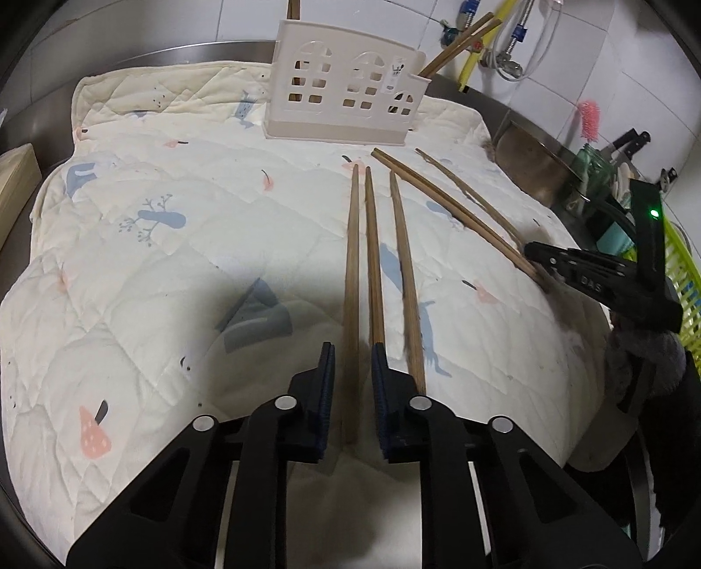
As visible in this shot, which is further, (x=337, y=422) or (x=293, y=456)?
(x=337, y=422)

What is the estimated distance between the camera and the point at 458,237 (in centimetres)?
23.0

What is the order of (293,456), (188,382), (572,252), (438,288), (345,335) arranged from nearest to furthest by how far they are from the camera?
(293,456) → (188,382) → (345,335) → (438,288) → (572,252)

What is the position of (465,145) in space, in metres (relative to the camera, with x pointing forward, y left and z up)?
(0.444, -0.217, 0.268)

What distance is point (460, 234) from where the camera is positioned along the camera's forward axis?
0.233 m

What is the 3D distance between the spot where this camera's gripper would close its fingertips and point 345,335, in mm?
16

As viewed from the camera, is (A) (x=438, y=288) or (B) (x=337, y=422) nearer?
(B) (x=337, y=422)

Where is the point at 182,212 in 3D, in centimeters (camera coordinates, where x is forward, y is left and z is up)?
(16.7, 12.7, 5.2)

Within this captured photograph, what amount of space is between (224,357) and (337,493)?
84 mm

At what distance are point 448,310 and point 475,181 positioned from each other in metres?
0.249

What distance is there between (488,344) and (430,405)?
0.366 ft

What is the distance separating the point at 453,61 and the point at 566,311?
1.599 feet

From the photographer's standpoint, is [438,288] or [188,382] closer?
[188,382]

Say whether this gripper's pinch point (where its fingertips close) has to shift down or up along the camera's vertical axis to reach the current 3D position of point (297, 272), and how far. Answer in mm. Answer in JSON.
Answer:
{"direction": "up", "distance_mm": 41}

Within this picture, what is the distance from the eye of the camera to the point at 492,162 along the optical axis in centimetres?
43.2

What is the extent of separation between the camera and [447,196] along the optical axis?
0.260m

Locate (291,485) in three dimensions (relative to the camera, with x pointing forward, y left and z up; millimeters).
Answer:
(91, 27, -88)

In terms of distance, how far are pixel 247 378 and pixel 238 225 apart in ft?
0.353

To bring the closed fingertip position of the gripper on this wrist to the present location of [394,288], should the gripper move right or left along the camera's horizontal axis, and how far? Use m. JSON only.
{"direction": "right", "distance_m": 0.026}

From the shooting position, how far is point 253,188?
202 mm

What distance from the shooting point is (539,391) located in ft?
0.486

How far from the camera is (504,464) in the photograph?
0.048 m

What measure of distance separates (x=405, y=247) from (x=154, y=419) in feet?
0.624

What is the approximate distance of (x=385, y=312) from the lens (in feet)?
0.524

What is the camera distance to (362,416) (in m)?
0.119

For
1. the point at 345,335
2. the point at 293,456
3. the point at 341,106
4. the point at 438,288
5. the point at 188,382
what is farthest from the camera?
the point at 341,106

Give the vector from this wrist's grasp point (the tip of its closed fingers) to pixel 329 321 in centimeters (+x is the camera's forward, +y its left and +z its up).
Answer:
(1.7, 1.3, 1.4)
